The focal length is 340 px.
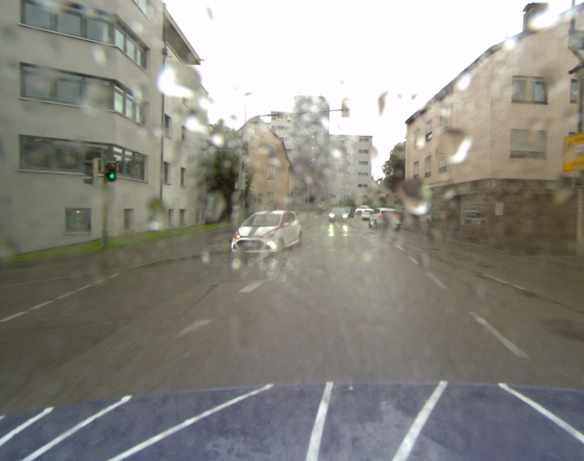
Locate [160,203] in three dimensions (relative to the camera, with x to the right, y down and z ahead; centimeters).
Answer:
(-755, -165, 2090)

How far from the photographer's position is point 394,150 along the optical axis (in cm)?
5005

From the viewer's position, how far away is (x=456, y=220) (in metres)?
20.9

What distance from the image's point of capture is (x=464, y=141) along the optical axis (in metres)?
18.0

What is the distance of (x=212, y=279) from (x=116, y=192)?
10029mm

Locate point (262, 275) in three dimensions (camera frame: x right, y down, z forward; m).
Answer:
(-0.68, 1.15, 9.00)

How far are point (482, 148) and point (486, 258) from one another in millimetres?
7832

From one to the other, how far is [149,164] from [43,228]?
5944 mm

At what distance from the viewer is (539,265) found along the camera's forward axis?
9793 millimetres

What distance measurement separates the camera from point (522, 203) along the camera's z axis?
1559 centimetres

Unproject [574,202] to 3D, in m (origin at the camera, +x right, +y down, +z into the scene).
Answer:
(14.48, -1.40, 15.45)

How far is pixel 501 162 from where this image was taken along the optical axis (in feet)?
50.3

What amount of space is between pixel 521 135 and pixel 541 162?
1.68 m

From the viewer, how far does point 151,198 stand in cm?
1976

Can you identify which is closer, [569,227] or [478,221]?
[569,227]

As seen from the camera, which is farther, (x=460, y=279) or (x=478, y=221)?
(x=478, y=221)

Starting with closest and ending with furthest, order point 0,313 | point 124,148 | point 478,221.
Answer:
1. point 0,313
2. point 124,148
3. point 478,221

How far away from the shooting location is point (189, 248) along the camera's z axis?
538 inches

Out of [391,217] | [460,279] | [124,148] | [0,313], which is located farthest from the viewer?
[391,217]

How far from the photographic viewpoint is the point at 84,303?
718 cm

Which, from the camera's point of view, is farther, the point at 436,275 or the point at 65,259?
the point at 65,259

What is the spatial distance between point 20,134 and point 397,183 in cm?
4611

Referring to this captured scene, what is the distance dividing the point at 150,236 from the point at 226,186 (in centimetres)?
1144
